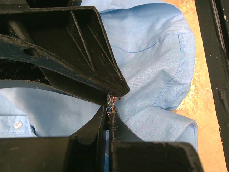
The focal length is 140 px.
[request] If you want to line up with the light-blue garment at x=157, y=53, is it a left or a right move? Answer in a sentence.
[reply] The light-blue garment at x=157, y=53 lies to the gripper's right.
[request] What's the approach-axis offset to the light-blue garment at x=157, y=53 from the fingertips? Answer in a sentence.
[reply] Looking down the gripper's axis, the fingertips are behind the light-blue garment at x=157, y=53 by 4 in.
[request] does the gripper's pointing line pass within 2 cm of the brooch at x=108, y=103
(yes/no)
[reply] Yes.
